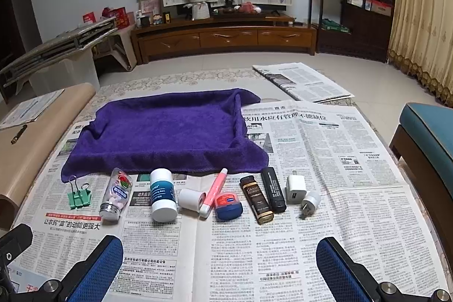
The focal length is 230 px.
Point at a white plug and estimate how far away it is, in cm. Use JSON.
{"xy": [296, 189], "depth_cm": 29.8}
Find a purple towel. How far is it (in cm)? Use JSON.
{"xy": [181, 131], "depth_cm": 43.8}
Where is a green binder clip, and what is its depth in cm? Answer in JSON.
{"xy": [78, 198], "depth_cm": 32.8}
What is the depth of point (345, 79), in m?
1.56
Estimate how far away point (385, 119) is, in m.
1.18
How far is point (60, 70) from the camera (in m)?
1.18
